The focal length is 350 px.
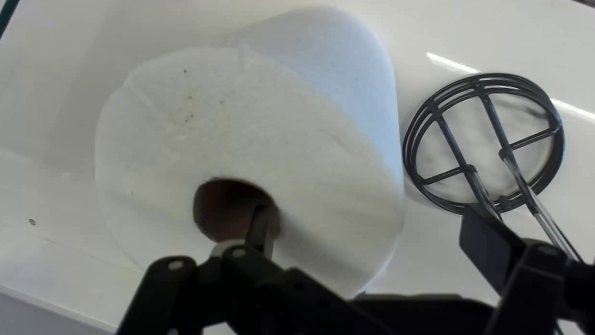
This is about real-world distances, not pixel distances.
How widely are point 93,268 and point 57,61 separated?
32.7 cm

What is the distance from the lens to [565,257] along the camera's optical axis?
11.2 centimetres

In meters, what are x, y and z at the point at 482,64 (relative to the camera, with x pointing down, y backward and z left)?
(-0.107, -0.368, -0.193)

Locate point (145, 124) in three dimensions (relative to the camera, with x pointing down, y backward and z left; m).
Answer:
(-0.018, -0.150, 0.064)

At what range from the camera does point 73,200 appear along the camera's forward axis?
1.869ft

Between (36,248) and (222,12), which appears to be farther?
(36,248)

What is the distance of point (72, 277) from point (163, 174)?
530 millimetres

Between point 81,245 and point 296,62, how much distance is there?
623 millimetres

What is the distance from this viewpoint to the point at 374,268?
160mm

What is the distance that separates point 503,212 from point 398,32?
24.5 centimetres

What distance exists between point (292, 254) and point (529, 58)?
33.8cm

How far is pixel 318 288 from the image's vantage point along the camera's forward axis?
90 mm

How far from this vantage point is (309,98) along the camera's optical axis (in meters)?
0.129

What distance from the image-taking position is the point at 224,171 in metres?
0.153

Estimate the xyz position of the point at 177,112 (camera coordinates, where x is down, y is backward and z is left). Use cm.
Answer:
(-2.2, -14.4, 4.8)

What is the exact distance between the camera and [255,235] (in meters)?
0.129

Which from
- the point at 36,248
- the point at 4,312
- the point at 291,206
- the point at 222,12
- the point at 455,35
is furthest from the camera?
the point at 36,248

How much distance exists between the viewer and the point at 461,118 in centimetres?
39.6

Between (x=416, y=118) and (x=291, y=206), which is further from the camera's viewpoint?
(x=416, y=118)

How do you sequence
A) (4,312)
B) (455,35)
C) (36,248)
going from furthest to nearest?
(36,248) → (4,312) → (455,35)

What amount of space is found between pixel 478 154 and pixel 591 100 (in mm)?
118

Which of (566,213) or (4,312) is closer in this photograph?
(566,213)

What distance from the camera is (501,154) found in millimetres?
372
